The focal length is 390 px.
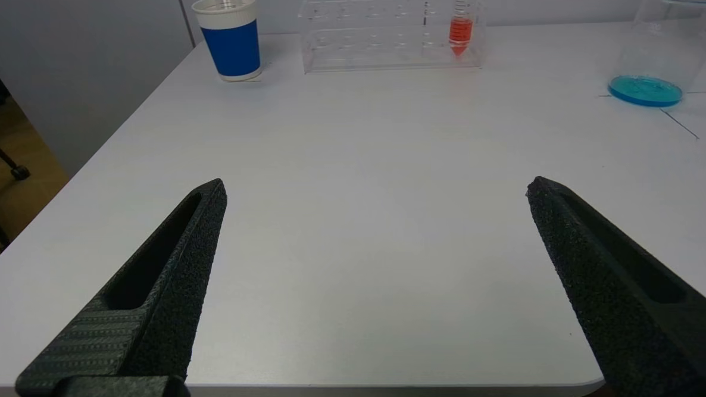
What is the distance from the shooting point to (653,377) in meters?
0.07

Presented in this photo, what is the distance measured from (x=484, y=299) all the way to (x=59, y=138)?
101.8 cm

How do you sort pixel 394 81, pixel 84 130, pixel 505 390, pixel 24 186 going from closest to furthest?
pixel 505 390
pixel 394 81
pixel 84 130
pixel 24 186

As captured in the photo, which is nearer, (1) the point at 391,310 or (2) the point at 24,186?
(1) the point at 391,310

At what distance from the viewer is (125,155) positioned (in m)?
0.40

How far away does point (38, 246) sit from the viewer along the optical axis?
30.5 centimetres

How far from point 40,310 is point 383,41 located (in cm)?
47.6

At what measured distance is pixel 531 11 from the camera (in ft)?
2.12

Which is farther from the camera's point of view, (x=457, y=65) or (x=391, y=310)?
(x=457, y=65)

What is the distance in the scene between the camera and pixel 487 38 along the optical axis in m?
0.61

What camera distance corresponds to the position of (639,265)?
0.08 m

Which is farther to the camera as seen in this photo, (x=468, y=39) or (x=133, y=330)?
(x=468, y=39)

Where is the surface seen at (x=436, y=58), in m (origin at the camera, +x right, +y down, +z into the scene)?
(0.115, -0.194, 0.534)

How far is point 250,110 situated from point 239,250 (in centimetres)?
22.7

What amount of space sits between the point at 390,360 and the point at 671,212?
0.829ft

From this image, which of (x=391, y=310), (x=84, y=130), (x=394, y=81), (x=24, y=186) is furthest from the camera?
(x=24, y=186)

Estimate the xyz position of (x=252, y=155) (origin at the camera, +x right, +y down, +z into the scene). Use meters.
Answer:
(-0.101, -0.043, 0.387)

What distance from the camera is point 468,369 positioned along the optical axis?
215 mm

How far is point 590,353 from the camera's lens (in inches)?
8.58

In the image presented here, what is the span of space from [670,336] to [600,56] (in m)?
0.59

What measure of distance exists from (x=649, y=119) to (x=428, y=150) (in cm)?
23.8

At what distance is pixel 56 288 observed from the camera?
272 millimetres

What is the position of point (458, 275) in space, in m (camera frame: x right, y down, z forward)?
(0.072, 0.053, 0.263)
